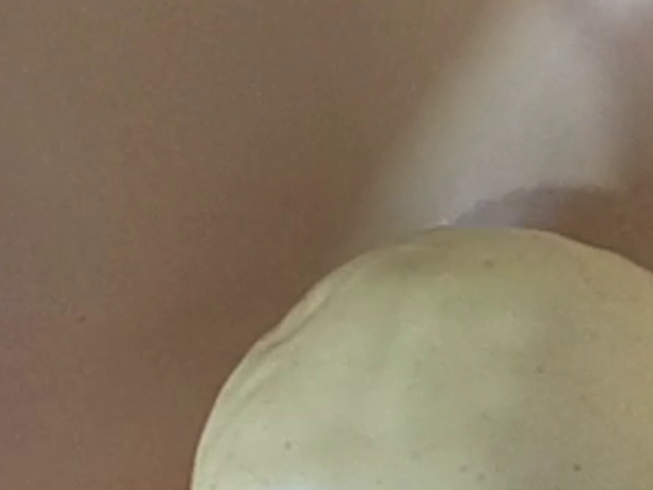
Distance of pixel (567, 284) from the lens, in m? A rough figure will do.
Looks like 0.08 meters.
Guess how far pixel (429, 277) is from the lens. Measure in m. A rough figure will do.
Roughly 0.08 meters from the viewpoint.
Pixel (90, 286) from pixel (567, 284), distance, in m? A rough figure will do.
About 0.07 meters.
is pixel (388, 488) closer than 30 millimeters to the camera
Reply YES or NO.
NO.
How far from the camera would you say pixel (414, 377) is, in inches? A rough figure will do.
Its depth is about 3 inches.
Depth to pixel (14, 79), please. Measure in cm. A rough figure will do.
About 8 centimeters.
